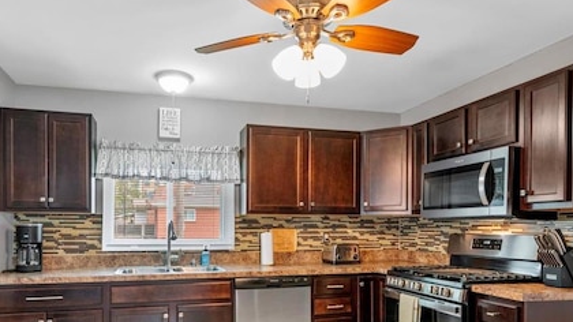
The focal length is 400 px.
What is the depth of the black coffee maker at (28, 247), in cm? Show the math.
Endpoints: (28, 223), (29, 272)
Real size ≈ 38.0 cm
Size in pixels = √((29 - 28)² + (272 - 223)²) = 49 px
Depth = focal length × real size / size in pixels = 400 × 38.0 / 49 = 310.2 cm
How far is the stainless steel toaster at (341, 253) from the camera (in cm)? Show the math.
Endpoints: (322, 253), (360, 253)
Real size ≈ 36.6 cm
Size in pixels = 360 - 322 = 38 px
Depth = focal length × real size / size in pixels = 400 × 36.6 / 38 = 385.3 cm
